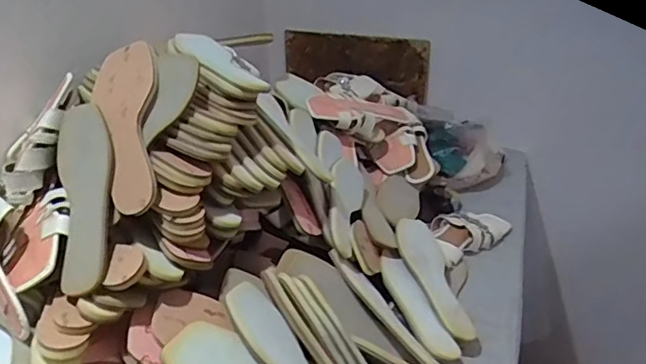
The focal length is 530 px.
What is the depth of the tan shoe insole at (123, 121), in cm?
65.0
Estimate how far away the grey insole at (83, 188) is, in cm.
62.1
